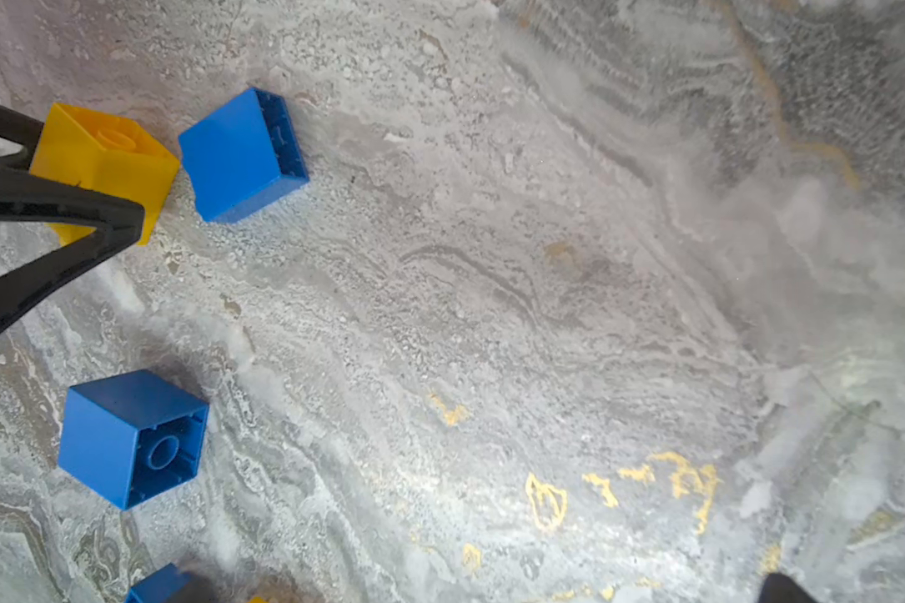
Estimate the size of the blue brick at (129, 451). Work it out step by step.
Actual size ≈ 5.1 cm
Edges: (121, 508), (143, 370)
Apparent size = √((143 - 121)² + (508 - 370)²) = 140 px
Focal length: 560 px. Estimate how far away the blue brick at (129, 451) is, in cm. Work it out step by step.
Distance from the camera = focal length · actual size / apparent size = 560 · 5.1 / 140 = 20.4 cm
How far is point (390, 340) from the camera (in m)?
0.196
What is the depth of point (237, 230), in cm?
21.8
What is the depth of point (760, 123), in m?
0.151
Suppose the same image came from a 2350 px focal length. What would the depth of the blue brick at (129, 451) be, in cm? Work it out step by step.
Distance from the camera = focal length · actual size / apparent size = 2350 · 5.1 / 140 = 85.6 cm
